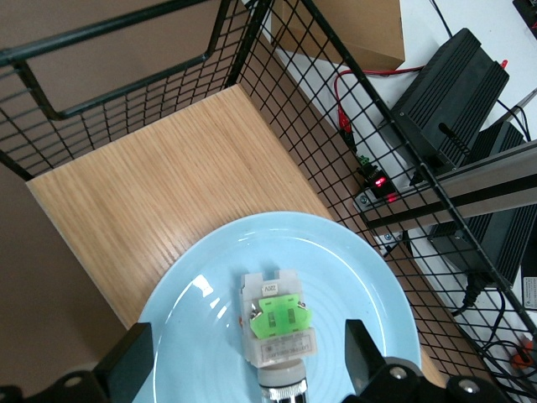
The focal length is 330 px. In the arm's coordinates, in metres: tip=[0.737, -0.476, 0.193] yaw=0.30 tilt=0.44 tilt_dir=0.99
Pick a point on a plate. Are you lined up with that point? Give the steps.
Plate: at (193, 308)
Going straight down, the gripper lands at: (241, 322)
Gap right in the picture ≈ -0.024 m
Gap up in the picture ≈ 0.006 m
Picture right, in the arm's axes = (cos(yaw), sin(yaw)) = (cos(0.30), sin(0.30)) = (0.955, 0.296)
Picture up, in the arm's axes = (-sin(yaw), cos(yaw)) = (-0.296, 0.955)
Move = gap right × picture right + gap up × picture up = -0.024 × (0.955, 0.296) + 0.006 × (-0.296, 0.955) = (-0.025, -0.001) m
Target = tip + move = (0.737, -0.476) + (-0.025, -0.001) = (0.712, -0.477) m
Distance to move = √((-0.025)² + (-0.001)²) = 0.025 m
Lined up (within 0.02 m)? 0.025 ≥ 0.02, so no
